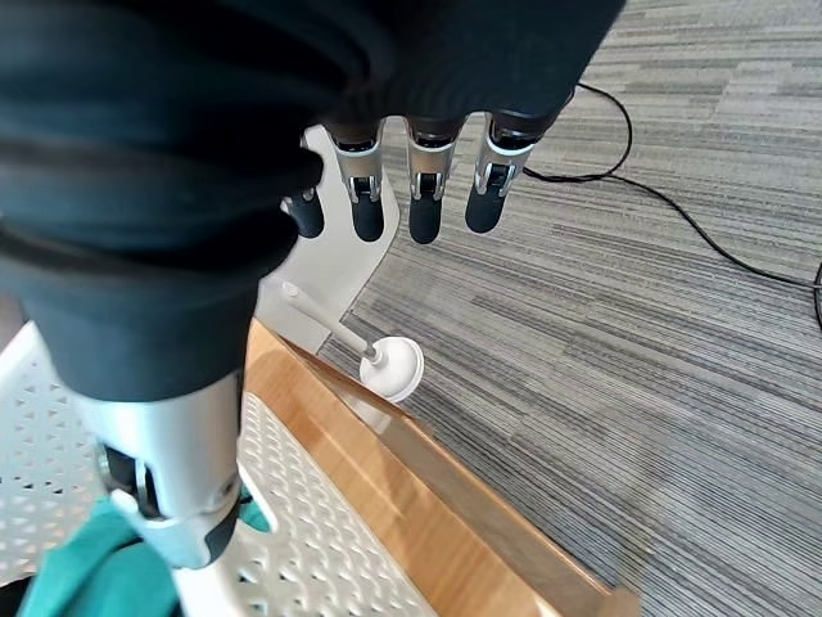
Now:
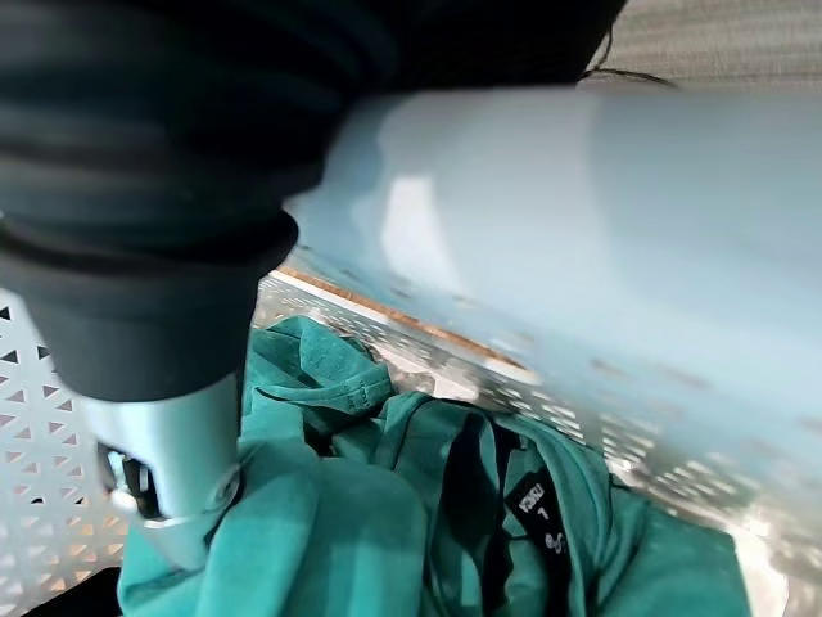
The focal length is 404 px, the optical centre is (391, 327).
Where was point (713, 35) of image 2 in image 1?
[710, 170]
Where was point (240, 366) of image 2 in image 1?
on the gripper
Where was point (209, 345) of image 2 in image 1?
on the gripper
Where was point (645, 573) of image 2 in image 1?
out of view
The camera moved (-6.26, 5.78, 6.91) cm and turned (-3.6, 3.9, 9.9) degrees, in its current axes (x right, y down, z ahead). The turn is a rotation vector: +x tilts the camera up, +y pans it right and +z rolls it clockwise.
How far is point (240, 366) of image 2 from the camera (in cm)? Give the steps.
Match in image 1: it moves with the camera, so can't triangulate
Depth by eye ≈ 7.5 cm
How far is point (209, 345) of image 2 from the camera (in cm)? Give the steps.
Match in image 1: it moves with the camera, so can't triangulate
Depth by eye ≈ 6.2 cm
